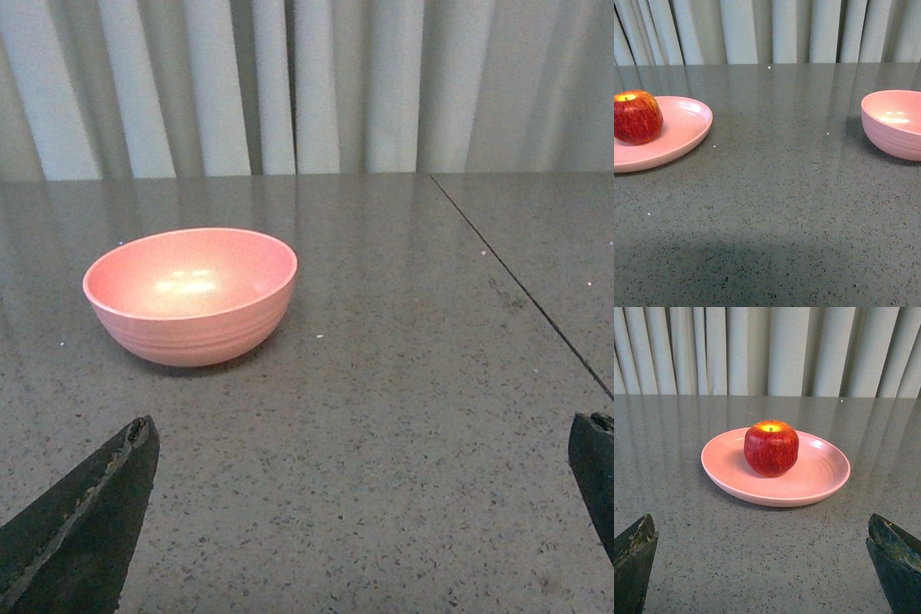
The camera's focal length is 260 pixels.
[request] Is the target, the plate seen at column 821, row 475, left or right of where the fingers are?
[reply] Right.
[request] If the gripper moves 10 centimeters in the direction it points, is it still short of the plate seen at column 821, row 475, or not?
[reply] Yes.
